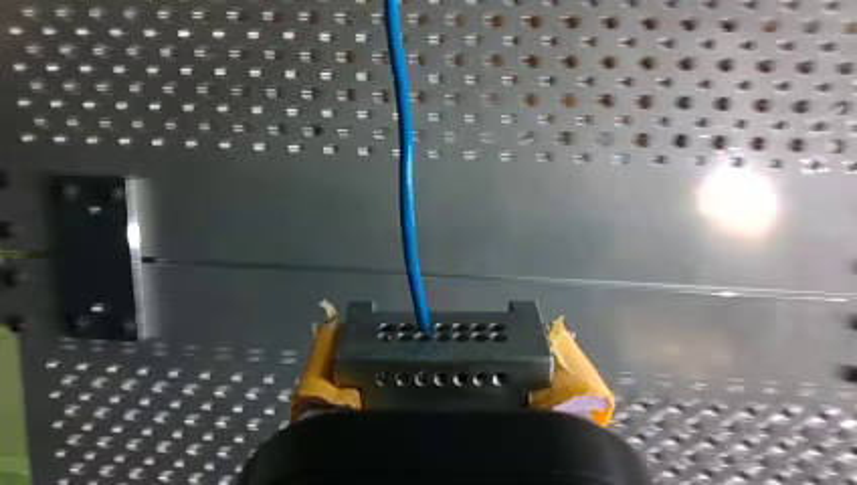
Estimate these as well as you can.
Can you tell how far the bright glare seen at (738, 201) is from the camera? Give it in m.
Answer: approx. 0.33 meters
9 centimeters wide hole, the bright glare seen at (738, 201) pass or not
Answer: yes
